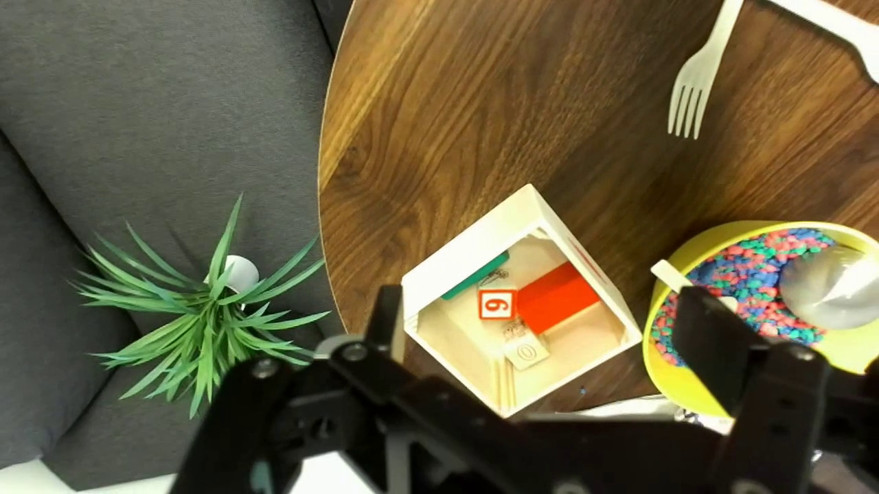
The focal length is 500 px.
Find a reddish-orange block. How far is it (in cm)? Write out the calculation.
Position in the image: (560, 293)
Edges: (542, 276), (565, 318)
Apparent size = √((565 - 542)² + (318 - 276)²) = 48 px
Actual size ≈ 3.8 cm
Distance = focal length · actual size / apparent size = 500 · 3.8 / 48 = 39.6 cm
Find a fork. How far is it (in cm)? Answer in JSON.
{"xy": [694, 81], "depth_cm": 34.2}
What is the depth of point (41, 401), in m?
1.049
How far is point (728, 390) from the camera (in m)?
0.130
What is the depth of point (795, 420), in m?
0.086
